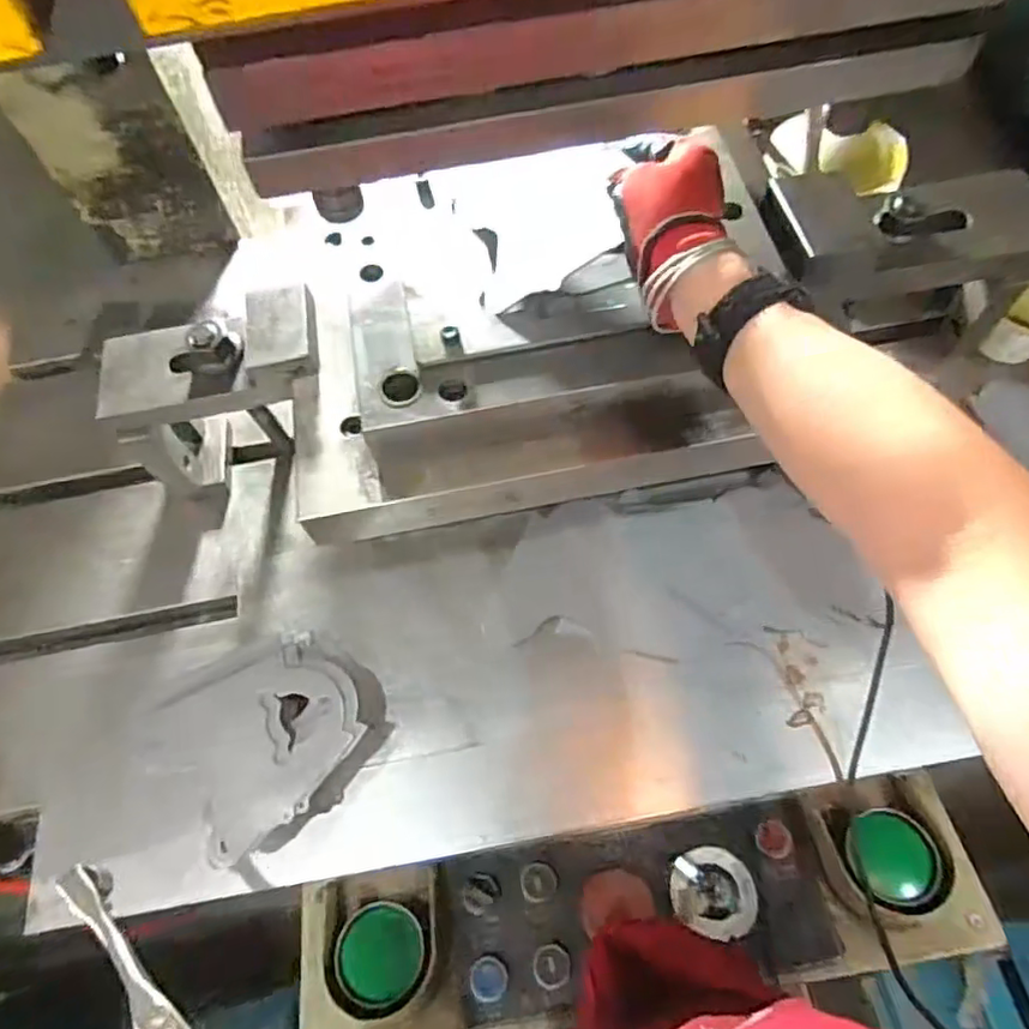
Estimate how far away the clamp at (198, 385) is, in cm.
60.7
